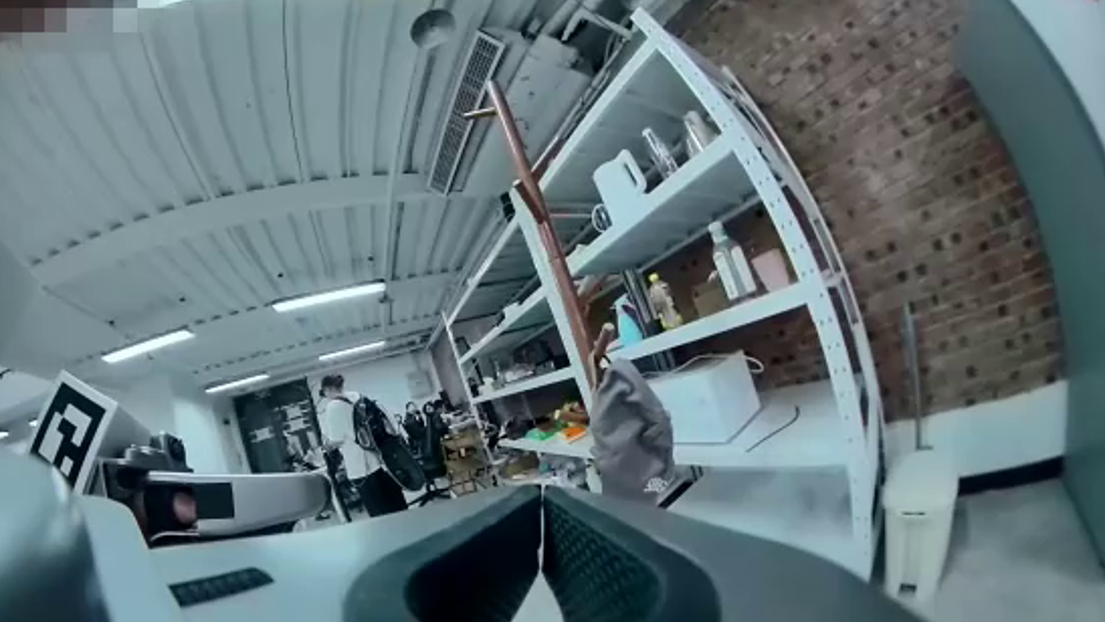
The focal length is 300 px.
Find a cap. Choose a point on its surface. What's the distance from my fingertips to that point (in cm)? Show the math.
Where the fingertips would meet: pixel (520, 484), depth ≈ 10.7 cm
Cap: pixel (631, 423), depth ≈ 42.9 cm
Forward = object depth - fingertip depth = 42.9 - 10.7 = 32.2 cm
Right of the fingertips ≈ 14.1 cm
Down from the fingertips ≈ 6.7 cm
Total distance = sqrt(forward^2 + right^2 + down^2) = sqrt(32.2^2 + 14.1^2 + 6.7^2) = 35.8 cm
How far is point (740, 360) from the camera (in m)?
1.006
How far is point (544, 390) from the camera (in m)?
2.994
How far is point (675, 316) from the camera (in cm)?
99.1
